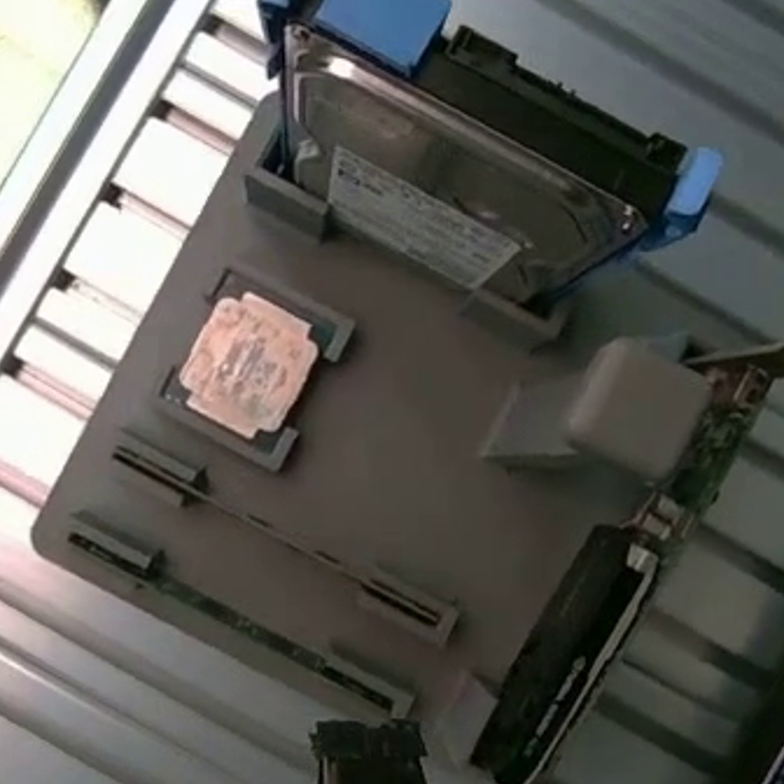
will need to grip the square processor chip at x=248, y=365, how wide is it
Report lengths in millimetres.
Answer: approx. 45 mm
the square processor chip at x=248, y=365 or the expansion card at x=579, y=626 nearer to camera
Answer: the expansion card
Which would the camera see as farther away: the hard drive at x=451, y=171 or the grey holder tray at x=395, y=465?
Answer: the grey holder tray
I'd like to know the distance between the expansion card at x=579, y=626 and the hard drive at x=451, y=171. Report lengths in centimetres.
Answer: approx. 14.9 cm
